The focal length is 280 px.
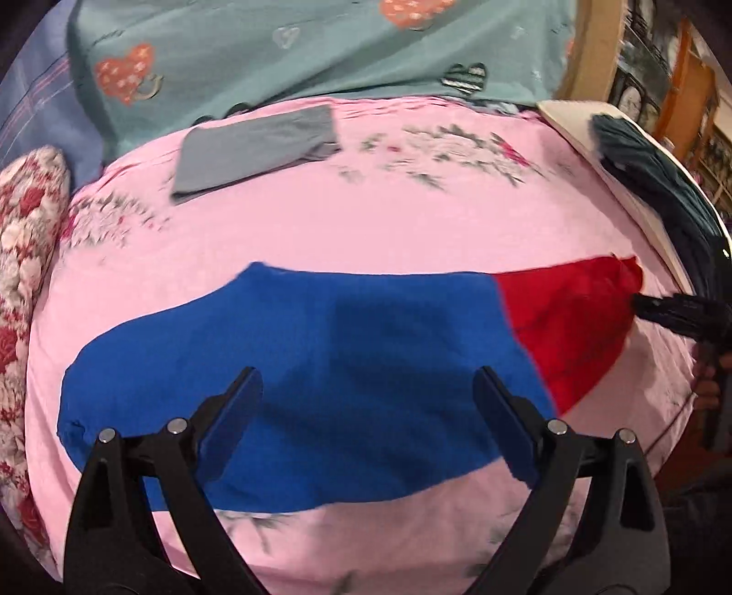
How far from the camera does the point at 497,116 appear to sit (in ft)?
1.813

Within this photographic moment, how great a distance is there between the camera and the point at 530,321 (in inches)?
8.85

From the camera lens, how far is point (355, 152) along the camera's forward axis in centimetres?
39.9

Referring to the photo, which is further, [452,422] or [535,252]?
[535,252]

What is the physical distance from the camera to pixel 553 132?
22.00 inches

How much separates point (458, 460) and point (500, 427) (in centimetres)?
11.5

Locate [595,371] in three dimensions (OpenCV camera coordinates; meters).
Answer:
(0.224, 0.079, 0.197)

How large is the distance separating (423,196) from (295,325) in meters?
0.238

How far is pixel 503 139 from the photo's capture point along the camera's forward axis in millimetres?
480

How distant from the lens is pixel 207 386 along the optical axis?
0.178 meters

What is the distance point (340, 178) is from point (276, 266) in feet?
0.540

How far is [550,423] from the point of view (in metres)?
0.066

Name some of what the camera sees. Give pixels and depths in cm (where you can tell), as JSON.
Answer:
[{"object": "folded grey garment", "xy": [256, 142], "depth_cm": 36.6}, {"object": "red rose-print pillow", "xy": [23, 256]}, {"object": "teal heart-print cover", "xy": [320, 51], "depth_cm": 39.0}, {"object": "blue-and-red pants", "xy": [320, 366], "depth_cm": 20.0}, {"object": "dark cloth", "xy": [650, 170]}]

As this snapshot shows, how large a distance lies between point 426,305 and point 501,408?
6.19 inches

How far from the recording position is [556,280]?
0.246 metres

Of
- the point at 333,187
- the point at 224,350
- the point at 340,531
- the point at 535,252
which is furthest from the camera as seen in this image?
the point at 333,187

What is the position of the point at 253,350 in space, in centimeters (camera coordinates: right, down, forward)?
(-8.6, 4.6, 20.0)
